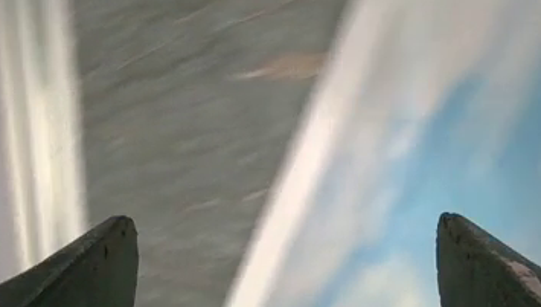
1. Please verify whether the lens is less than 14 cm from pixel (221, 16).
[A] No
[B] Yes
[A] No
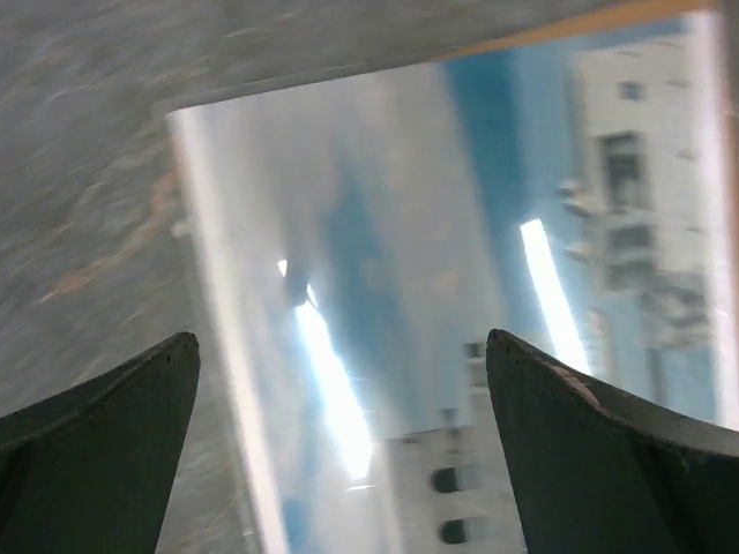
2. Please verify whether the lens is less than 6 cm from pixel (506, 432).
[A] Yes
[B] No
[B] No
